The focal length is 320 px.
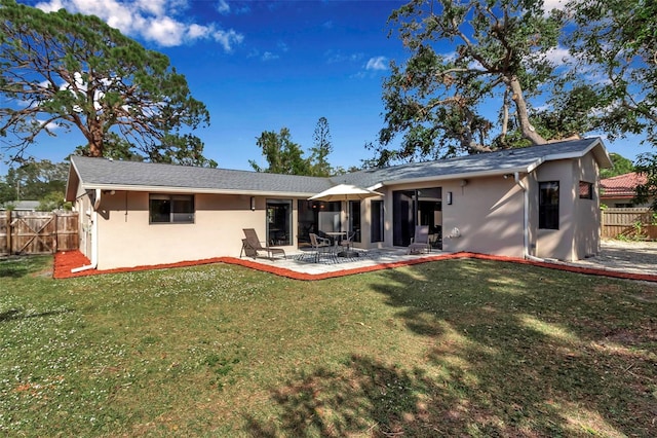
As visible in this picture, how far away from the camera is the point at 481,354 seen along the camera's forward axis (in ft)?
12.6

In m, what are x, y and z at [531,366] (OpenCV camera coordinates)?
(2.27, 1.65, 3.55)

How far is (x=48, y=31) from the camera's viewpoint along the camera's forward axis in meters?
15.7

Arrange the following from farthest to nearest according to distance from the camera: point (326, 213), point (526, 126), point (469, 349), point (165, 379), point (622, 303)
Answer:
point (526, 126), point (326, 213), point (622, 303), point (469, 349), point (165, 379)

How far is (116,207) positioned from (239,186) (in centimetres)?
401

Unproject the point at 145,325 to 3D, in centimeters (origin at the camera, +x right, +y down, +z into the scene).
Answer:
(-290, 168, 502)

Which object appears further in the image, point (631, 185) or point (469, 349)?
point (631, 185)

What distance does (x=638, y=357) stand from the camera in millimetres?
3709

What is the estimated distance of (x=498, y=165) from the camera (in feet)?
36.0

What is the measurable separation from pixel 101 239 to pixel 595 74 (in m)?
24.2

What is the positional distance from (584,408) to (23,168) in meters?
27.1

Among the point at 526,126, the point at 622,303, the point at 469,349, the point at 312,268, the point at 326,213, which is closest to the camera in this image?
the point at 469,349

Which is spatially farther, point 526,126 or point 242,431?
point 526,126

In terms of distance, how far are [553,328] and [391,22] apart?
65.0ft

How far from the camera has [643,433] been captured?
8.17 ft

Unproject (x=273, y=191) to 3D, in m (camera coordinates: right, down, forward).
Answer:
(-2.15, -1.07, 12.45)

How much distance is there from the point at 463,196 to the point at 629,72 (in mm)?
12002

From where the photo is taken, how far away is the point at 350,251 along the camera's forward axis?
1157 cm

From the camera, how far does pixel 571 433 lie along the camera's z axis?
250 cm

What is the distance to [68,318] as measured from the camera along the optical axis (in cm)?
540

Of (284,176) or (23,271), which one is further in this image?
(284,176)

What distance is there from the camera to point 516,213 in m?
10.2

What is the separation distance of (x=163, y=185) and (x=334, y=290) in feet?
22.9
